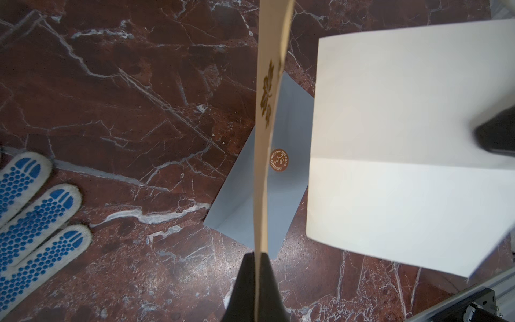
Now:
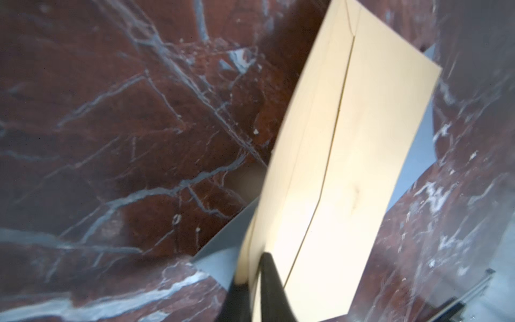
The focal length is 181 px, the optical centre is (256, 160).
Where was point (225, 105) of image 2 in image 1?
[198, 125]
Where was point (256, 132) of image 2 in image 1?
[213, 135]
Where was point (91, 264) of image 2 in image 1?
[149, 194]
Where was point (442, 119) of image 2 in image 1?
hidden
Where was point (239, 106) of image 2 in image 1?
[203, 125]
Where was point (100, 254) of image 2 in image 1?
[152, 189]
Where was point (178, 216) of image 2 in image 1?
[182, 174]
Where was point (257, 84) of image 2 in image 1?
[210, 116]
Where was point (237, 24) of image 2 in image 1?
[198, 97]
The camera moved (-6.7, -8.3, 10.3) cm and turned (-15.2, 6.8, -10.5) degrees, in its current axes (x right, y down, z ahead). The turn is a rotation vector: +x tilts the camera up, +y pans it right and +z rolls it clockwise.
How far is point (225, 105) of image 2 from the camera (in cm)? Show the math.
In image 1: (198, 125)
Lens distortion: small
Without the rotation = (198, 125) rotated by (15.2, -6.8, 10.5) degrees = (179, 54)
Shift in y = 54 − 105 = -51 px
Pixels from centre = 54 − 160 = -106 px
Depth = (focal length × move down − pixels from centre × move ahead) / shift = (181 × (-8.3) − (-106) × 10.3) / (-51) = (-1502.3 − (-1091.8)) / (-51) = -410.5 / (-51) = 8.0 cm
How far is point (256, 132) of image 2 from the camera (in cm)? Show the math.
In image 1: (213, 135)
Lens distortion: small
Without the rotation = (213, 135) rotated by (15.2, -6.8, 10.5) degrees = (196, 70)
Shift in y = 70 − 132 = -62 px
Pixels from centre = 70 − 160 = -90 px
Depth = (focal length × move down − pixels from centre × move ahead) / shift = (181 × (-8.3) − (-90) × 10.3) / (-62) = (-1502.3 − (-927)) / (-62) = -575.3 / (-62) = 9.3 cm
